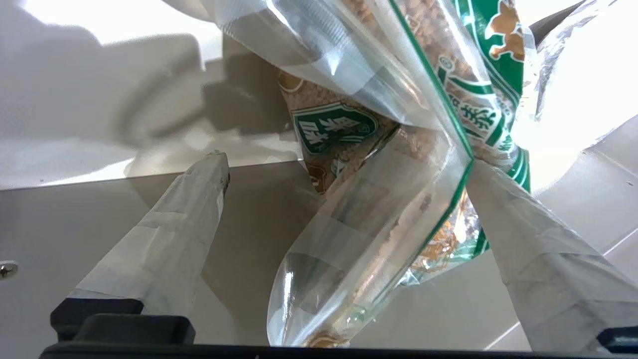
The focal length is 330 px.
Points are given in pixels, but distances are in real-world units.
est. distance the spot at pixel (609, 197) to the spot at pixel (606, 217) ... 0.047 m
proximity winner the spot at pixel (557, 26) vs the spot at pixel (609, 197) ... The spot at pixel (557, 26)
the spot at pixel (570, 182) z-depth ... 0.340 m
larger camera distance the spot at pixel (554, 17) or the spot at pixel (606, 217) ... The spot at pixel (606, 217)
